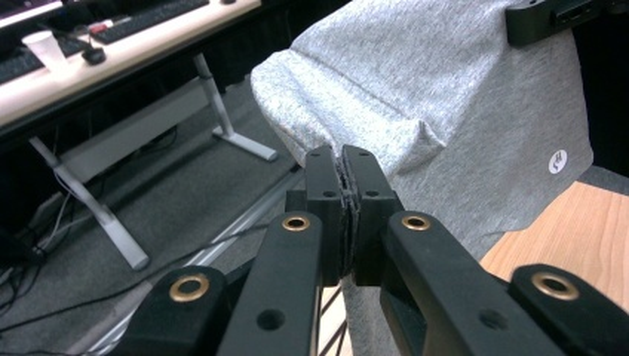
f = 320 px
Pixel (x=117, y=128) is how far from pixel (x=258, y=211)?
A: 0.31 meters
B: 0.47 meters
C: 0.70 meters
D: 1.06 meters

C

Distance of pixel (x=242, y=100) from the lens?
A: 1.24 meters
B: 0.70 meters
C: 2.19 meters

C

the depth at pixel (x=417, y=52)?
A: 0.18 meters
B: 0.09 meters
C: 0.04 meters
D: 0.02 meters

A

Which of the two, pixel (x=138, y=252) or pixel (x=324, y=175), is further from the camera?
A: pixel (x=138, y=252)
B: pixel (x=324, y=175)

A

Pixel (x=258, y=211) or pixel (x=524, y=22): which one is nearer the camera?
A: pixel (x=258, y=211)
B: pixel (x=524, y=22)

B

